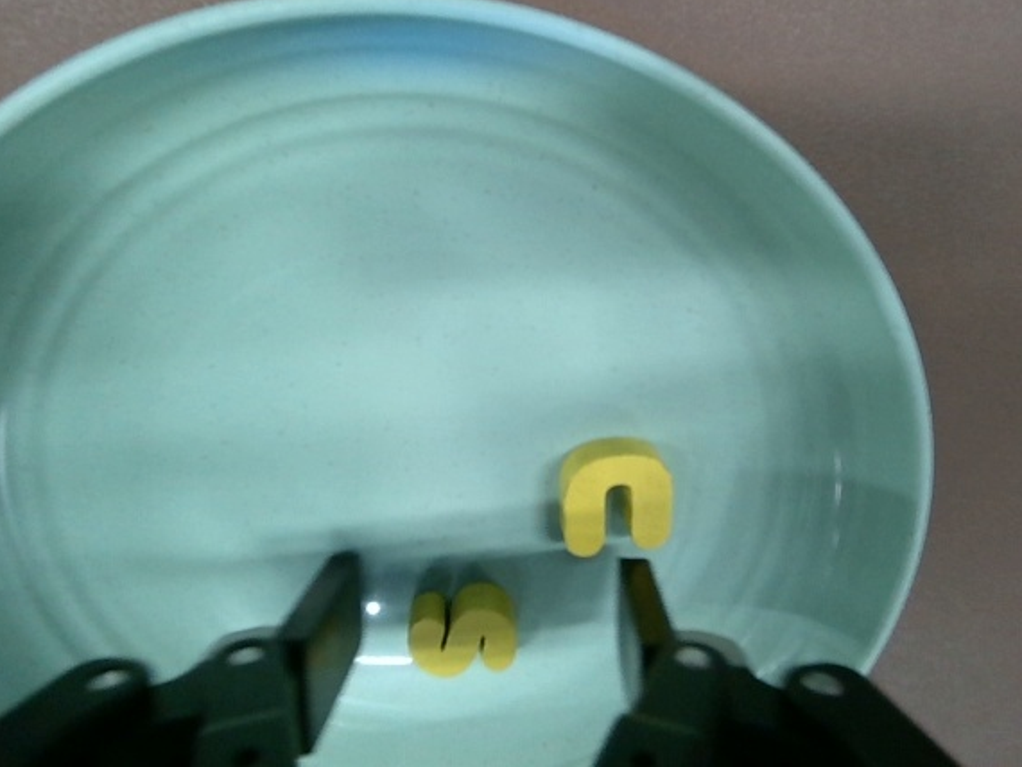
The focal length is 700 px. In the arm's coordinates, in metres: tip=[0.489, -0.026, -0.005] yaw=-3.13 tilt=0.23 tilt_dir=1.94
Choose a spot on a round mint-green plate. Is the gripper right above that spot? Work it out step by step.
Round mint-green plate: pixel (321, 260)
Going straight down, the gripper lands at: (493, 592)
Offset right in the picture ≈ -0.029 m
Offset up in the picture ≈ 0.082 m
Picture right, in the arm's axes = (cos(yaw), sin(yaw)) = (cos(-3.13), sin(-3.13)) = (-1.000, -0.012)
Picture up, in the arm's axes = (-sin(yaw), cos(yaw)) = (0.012, -1.000)
Move = offset right × picture right + offset up × picture up = -0.029 × (-1.000, -0.012) + 0.082 × (0.012, -1.000) = (0.030, -0.082) m
New position = tip + move = (0.489, -0.026) + (0.030, -0.082) = (0.519, -0.108) m
Distance to move = √(0.030² + (-0.082)²) = 0.087 m
Lined up (within 0.02 m)? 0.087 ≥ 0.02, so no
